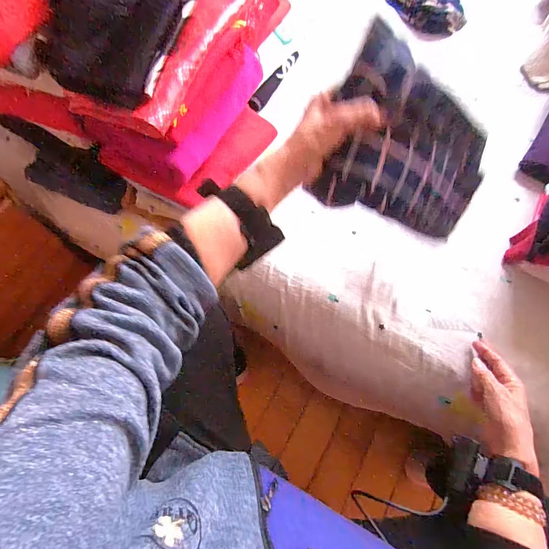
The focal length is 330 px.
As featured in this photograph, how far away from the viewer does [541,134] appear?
0.694 m

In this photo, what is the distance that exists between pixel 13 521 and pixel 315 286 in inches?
19.00

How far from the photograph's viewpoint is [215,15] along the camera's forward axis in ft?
1.618

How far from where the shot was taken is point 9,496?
147 millimetres

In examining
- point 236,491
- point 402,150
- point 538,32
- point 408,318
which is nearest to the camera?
point 236,491

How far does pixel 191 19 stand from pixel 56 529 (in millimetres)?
595

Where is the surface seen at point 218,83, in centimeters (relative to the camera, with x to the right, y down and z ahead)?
(-9.0, -30.4, 52.1)

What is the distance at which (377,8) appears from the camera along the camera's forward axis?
86.3cm

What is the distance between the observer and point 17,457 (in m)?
0.160

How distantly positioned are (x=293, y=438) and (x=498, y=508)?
549mm

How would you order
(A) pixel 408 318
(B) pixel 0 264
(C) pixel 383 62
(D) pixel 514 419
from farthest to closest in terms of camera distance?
(B) pixel 0 264, (A) pixel 408 318, (D) pixel 514 419, (C) pixel 383 62

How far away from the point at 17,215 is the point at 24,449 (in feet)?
2.310

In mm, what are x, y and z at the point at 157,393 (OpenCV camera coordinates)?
(-91, 91, 251)

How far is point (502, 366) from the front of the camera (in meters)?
0.481

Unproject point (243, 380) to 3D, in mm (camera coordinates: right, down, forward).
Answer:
(-85, 287, 885)

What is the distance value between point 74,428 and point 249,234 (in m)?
0.226

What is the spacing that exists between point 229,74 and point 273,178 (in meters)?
0.314

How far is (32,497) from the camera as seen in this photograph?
5.94 inches

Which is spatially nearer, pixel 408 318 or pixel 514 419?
pixel 514 419

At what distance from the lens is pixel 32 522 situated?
145mm

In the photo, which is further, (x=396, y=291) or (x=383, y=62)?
(x=396, y=291)

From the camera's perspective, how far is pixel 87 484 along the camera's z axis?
0.172m
